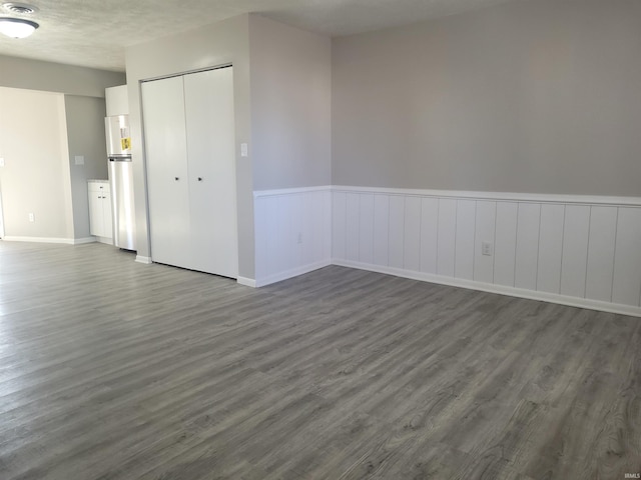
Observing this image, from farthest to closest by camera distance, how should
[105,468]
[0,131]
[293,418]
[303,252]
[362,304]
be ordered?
1. [0,131]
2. [303,252]
3. [362,304]
4. [293,418]
5. [105,468]

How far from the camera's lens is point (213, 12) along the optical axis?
13.2 ft

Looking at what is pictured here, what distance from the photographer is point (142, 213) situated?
17.7 ft

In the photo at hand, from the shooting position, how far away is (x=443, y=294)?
13.8 ft

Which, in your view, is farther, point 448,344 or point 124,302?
point 124,302

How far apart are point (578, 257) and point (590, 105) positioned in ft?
3.84

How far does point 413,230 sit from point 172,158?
8.53ft

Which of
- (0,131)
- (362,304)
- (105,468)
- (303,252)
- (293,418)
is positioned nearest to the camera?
(105,468)

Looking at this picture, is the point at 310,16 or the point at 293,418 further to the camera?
the point at 310,16

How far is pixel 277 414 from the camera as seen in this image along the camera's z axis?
2.26m

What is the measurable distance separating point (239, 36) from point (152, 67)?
51.9 inches

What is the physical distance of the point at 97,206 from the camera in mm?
6730

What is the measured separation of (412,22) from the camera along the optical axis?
174 inches

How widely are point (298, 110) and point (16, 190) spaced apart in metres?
4.72

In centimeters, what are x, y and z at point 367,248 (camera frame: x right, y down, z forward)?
(49, 9, 509)

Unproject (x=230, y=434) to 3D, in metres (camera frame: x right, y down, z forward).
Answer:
(-0.39, 0.85, 2.10)

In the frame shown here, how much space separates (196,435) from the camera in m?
2.09

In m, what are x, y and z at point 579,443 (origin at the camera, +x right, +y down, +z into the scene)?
(1.09, 0.86, 2.03)

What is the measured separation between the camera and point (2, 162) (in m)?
6.85

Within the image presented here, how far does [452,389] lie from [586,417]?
0.62 metres

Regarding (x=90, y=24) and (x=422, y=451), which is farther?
(x=90, y=24)

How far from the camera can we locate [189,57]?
182 inches

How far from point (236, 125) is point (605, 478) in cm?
369
